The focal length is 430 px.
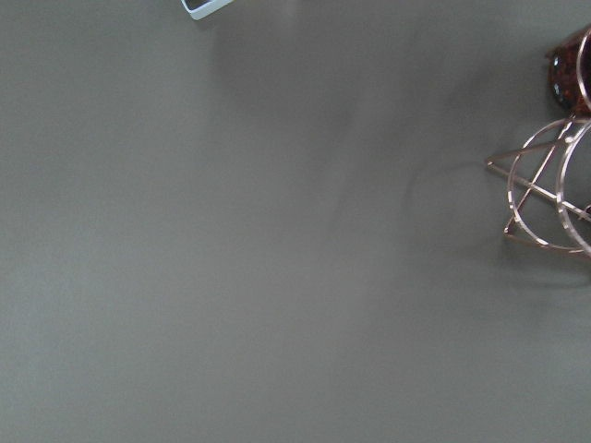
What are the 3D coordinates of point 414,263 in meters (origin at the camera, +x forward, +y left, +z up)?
(0.296, -0.081, -0.027)

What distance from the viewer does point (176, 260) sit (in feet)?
0.999

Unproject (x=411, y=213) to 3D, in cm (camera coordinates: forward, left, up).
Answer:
(29.3, -7.9, 0.7)

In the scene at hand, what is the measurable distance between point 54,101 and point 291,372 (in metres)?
0.253

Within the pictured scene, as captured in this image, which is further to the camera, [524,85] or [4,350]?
[4,350]

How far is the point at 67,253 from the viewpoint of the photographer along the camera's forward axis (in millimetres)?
308

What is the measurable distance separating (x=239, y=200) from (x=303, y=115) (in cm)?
7.3

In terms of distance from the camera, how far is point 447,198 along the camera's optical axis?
29.1 centimetres

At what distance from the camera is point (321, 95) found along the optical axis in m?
0.289

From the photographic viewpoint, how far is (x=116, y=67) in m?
0.294

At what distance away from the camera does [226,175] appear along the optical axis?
0.975 ft

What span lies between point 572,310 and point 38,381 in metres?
0.386

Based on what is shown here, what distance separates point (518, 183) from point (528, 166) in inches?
0.50

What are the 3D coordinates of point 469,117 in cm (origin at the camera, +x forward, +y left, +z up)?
(28.6, -11.5, 7.1)

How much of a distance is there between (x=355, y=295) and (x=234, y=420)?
0.421 feet

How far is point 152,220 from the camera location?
0.303m

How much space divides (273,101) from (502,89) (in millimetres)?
152

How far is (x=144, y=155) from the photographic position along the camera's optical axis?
0.980 feet

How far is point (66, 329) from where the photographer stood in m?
0.314
